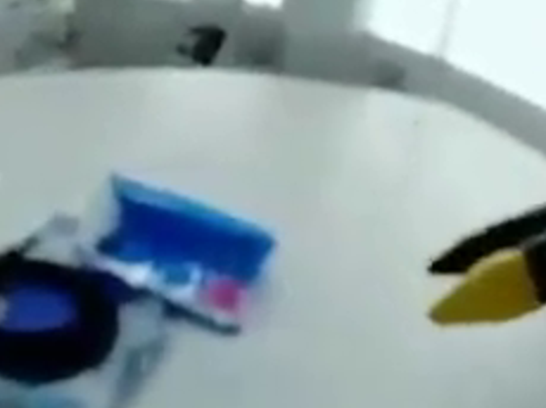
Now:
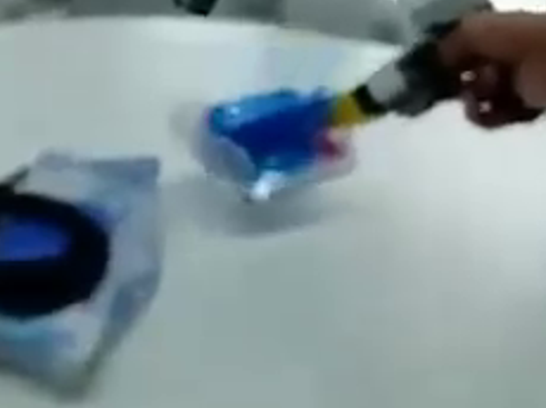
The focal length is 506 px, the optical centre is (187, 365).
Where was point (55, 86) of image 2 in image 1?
[64, 143]
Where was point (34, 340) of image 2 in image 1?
[46, 406]
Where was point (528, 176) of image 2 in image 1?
hidden
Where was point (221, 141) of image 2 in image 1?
moved
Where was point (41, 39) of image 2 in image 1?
[49, 92]
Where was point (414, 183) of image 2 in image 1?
[416, 236]
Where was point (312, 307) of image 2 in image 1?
[315, 370]
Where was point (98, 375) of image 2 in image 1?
out of view
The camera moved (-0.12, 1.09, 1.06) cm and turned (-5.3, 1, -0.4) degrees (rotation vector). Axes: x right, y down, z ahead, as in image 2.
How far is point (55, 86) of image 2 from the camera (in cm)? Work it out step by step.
In image 1: (64, 143)
Lens distortion: too large to triangulate
Depth ≈ 54.4 cm
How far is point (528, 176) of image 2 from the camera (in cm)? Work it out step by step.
In image 1: hidden, so can't triangulate
Depth ≈ 66.9 cm
